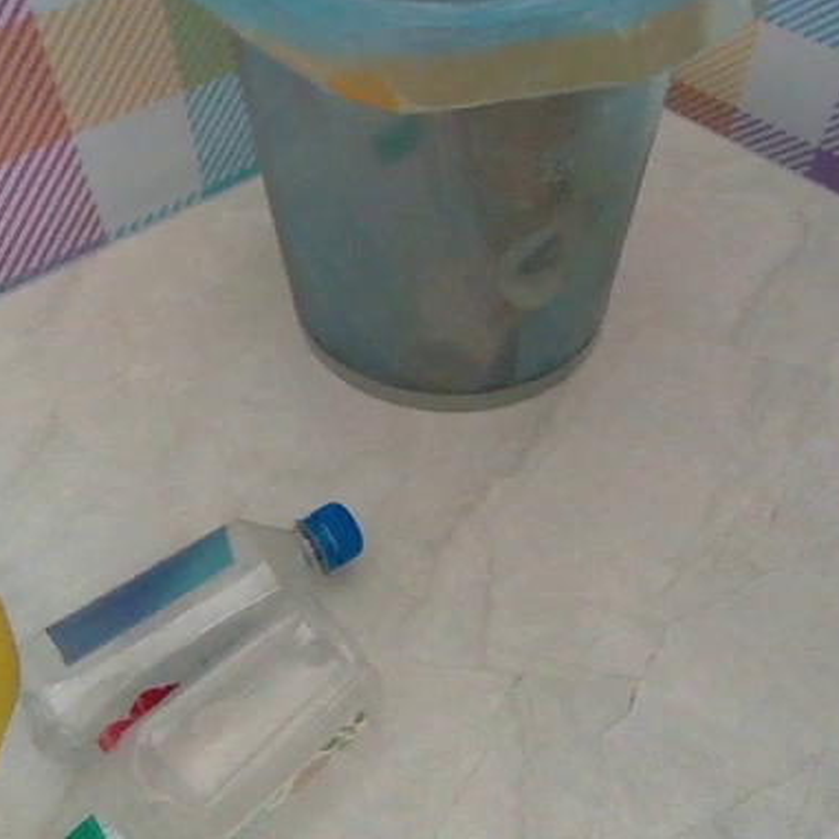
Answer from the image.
After turning this image a quarter turn clockwise, is the teal-blue label at (175, 575) below or above the blue cap at (335, 536)?
Answer: above
To hold on to the teal-blue label at (175, 575) for as long as possible while panning, which way should the camera go, right or left?
Answer: left
If you subtract the horizontal image position of the blue cap at (335, 536) from that of the blue-capped bottle at (150, 635), measured from the left edge, is the result positive?
Answer: no
